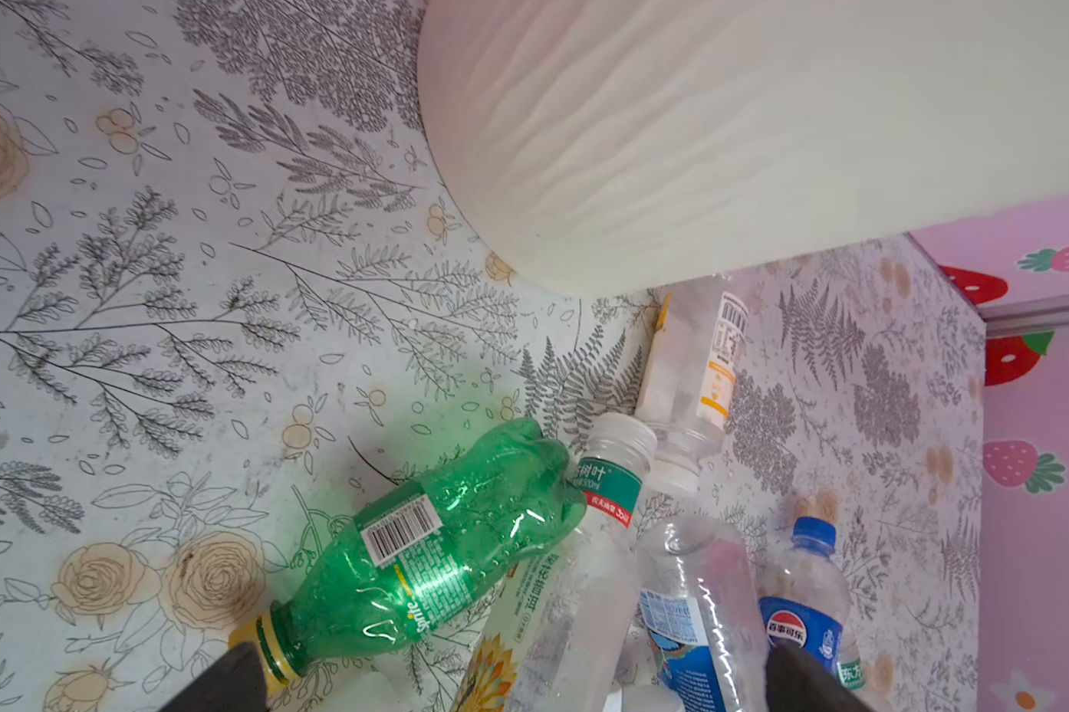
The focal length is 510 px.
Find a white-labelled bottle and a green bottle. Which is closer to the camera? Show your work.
White-labelled bottle: pixel (696, 352), depth: about 33.3 cm
Green bottle: pixel (441, 537), depth: about 22.0 cm
Compare the depths: 22.0 < 33.3
Answer: green bottle
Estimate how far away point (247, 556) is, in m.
0.23
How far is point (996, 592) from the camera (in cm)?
69.3
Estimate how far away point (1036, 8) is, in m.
0.11
